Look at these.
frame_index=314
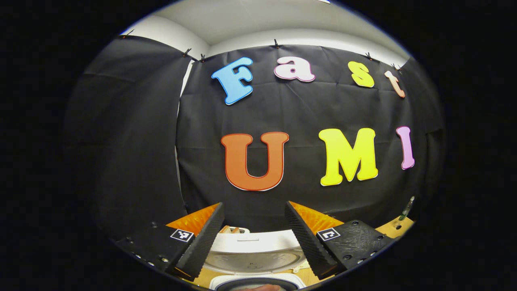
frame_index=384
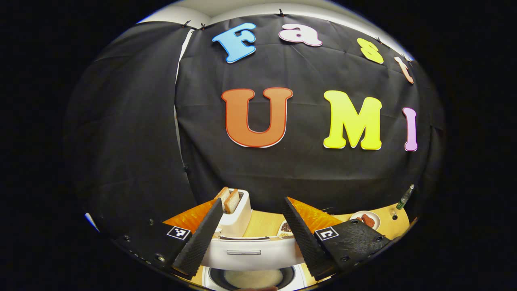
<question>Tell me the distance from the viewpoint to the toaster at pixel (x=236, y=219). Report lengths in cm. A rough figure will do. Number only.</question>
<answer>33</answer>
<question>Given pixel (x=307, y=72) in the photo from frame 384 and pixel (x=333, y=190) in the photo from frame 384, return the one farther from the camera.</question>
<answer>pixel (x=333, y=190) in the photo from frame 384</answer>
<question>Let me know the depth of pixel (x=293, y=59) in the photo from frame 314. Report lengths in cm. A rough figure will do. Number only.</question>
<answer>55</answer>
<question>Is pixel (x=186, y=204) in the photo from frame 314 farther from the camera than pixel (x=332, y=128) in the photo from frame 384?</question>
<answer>Yes</answer>
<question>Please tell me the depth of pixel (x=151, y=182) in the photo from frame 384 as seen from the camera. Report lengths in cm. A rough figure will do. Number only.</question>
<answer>43</answer>
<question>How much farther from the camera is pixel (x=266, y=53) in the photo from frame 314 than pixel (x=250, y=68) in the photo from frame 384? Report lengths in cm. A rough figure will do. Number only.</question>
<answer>12</answer>
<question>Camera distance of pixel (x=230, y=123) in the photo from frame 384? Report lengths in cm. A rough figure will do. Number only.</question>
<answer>53</answer>
